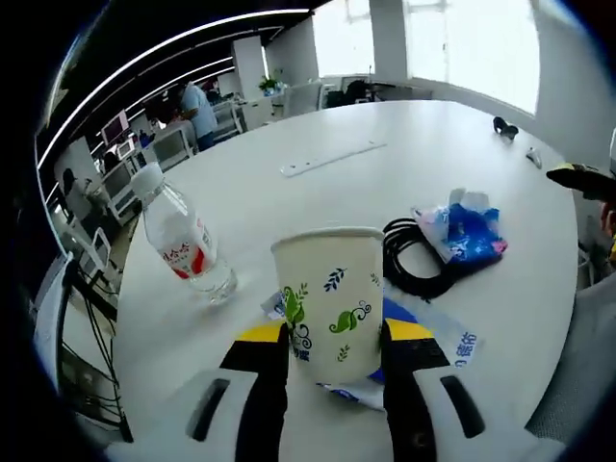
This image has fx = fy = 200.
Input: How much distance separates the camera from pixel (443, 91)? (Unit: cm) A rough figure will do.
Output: 168 cm
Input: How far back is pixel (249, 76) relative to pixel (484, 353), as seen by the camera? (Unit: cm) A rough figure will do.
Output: 357 cm
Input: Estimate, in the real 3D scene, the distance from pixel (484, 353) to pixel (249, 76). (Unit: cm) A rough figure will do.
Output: 594 cm
